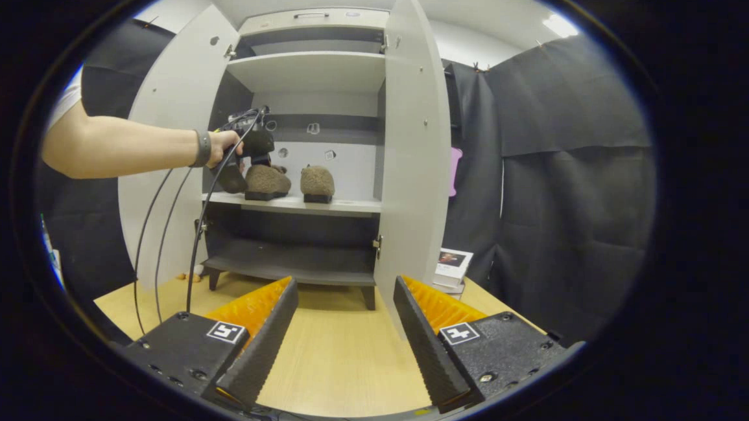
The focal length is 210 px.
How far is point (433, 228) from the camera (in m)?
0.202
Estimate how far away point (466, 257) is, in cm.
60.9
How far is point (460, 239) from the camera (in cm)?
95.1
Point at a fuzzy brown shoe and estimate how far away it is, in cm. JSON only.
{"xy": [316, 178], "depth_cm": 41.9}
